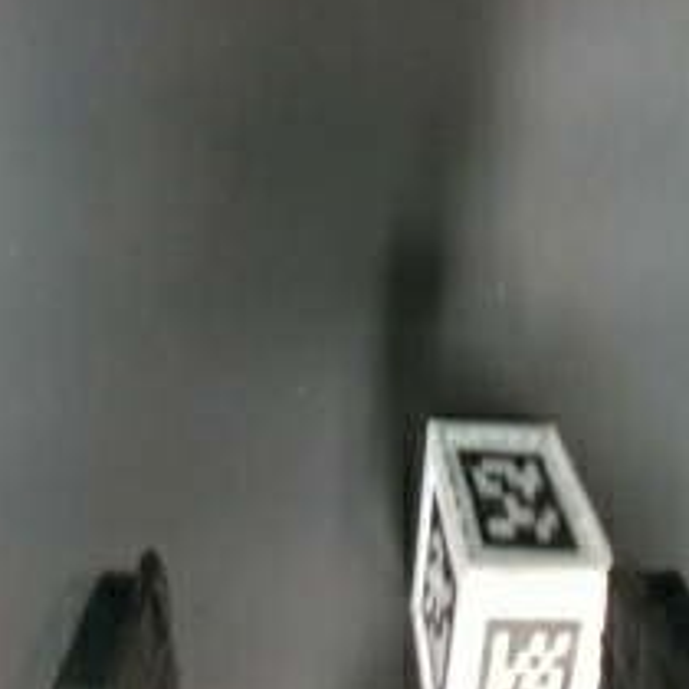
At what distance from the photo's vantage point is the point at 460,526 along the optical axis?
0.101 metres

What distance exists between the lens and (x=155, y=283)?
10.9 centimetres

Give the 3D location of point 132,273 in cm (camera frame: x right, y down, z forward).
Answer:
(-4.3, -0.8, 10.8)

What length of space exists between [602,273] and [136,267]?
3.97 inches

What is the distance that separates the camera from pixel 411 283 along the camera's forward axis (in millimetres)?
113

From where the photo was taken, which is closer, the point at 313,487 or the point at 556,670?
the point at 556,670

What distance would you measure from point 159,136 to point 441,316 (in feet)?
0.204

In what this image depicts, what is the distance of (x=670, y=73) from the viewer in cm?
10.6

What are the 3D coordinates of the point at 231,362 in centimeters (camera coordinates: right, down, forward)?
(-2.5, 0.2, 11.4)

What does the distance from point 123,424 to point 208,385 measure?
0.76 inches

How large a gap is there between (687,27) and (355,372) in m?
0.080

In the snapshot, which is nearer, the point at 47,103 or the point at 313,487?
the point at 47,103

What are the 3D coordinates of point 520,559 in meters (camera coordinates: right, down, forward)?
(0.033, 0.023, 0.097)

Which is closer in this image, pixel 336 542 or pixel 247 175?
pixel 247 175

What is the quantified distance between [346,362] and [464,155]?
0.036 metres

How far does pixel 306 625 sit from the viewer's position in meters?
0.133

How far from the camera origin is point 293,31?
0.099 metres

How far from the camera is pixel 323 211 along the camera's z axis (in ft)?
0.353

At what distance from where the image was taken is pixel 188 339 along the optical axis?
11.2 centimetres

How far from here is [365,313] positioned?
0.114 meters
